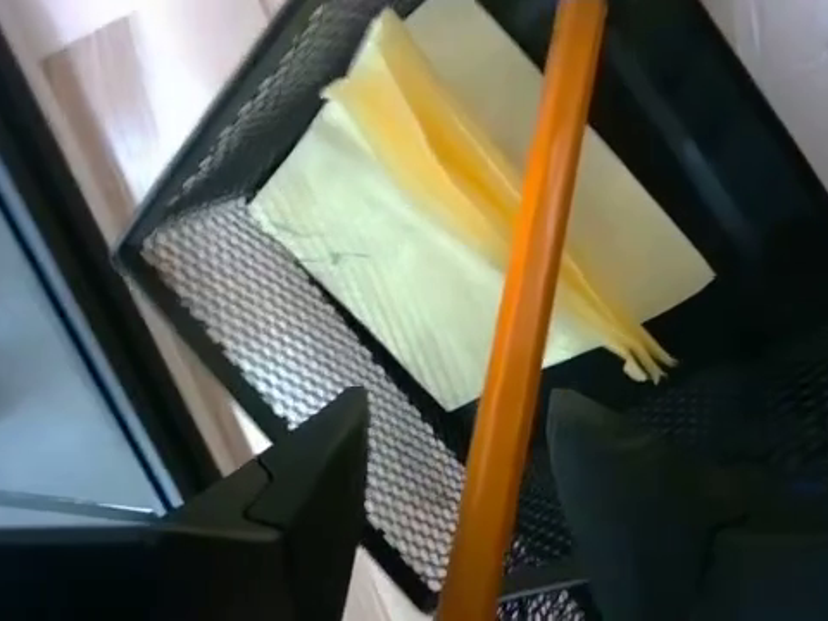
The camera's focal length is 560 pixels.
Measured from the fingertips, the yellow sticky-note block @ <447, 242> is 3.6 cm away.
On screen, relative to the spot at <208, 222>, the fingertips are lower.
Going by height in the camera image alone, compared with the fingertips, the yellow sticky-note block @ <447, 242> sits higher.
